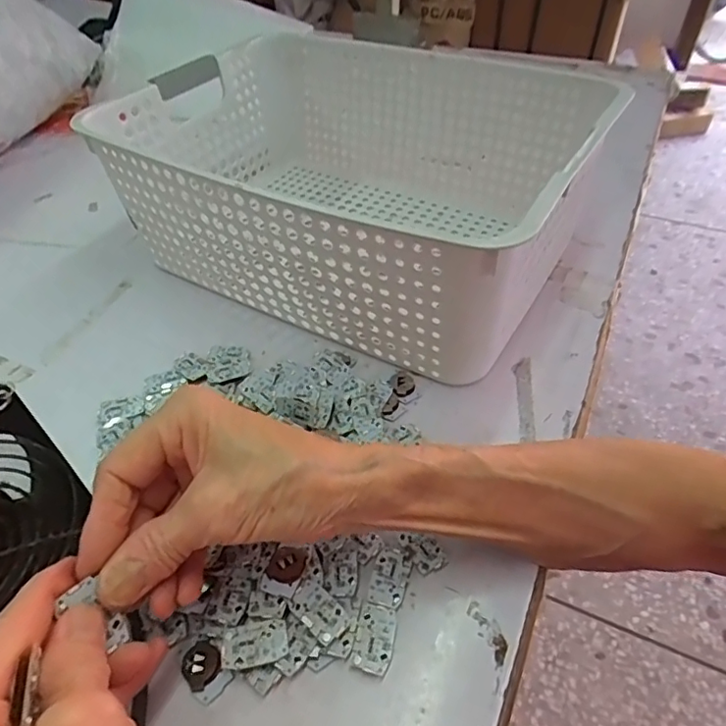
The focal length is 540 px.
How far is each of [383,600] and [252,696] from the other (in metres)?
0.07

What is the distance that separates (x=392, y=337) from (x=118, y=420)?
0.614ft

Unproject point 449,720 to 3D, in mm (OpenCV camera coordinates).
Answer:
(38, 155, 236)

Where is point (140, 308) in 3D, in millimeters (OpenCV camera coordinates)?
(-181, -44, 444)

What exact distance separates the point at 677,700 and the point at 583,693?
15.5cm

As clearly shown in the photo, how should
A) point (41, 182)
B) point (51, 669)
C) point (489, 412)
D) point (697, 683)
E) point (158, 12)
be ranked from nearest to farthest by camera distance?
point (51, 669)
point (489, 412)
point (41, 182)
point (158, 12)
point (697, 683)

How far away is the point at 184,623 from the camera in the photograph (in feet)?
0.86

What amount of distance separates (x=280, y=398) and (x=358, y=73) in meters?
0.36

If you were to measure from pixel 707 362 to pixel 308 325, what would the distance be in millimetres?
1455

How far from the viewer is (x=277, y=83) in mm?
549

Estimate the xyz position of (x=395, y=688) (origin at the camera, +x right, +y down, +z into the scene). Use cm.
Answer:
(1.5, 14.6, 24.4)

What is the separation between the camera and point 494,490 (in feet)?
0.83

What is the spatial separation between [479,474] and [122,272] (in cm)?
37.0

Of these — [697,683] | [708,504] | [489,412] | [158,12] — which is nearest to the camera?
[708,504]

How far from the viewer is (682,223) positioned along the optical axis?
6.623ft

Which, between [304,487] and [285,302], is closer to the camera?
[304,487]

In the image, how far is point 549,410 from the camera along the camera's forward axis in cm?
35.2

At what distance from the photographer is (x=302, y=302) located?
380mm

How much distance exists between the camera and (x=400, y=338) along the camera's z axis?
354 mm

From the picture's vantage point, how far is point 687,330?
159.3cm

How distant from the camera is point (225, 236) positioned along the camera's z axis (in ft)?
1.22

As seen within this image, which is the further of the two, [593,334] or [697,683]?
[697,683]

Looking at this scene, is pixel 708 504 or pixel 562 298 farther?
pixel 562 298
